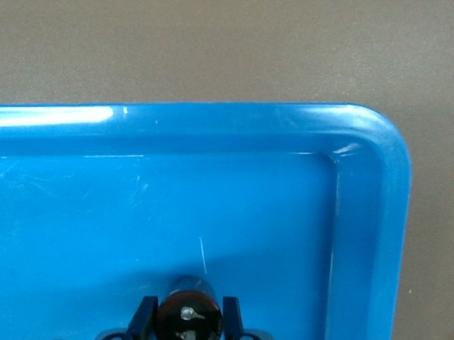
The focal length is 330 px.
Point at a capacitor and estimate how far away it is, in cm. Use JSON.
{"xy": [188, 325], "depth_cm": 14.1}
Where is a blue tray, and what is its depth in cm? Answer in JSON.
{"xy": [367, 251], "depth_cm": 17.3}
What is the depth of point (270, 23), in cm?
16.8
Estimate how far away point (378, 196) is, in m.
0.16
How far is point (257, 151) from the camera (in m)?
0.18
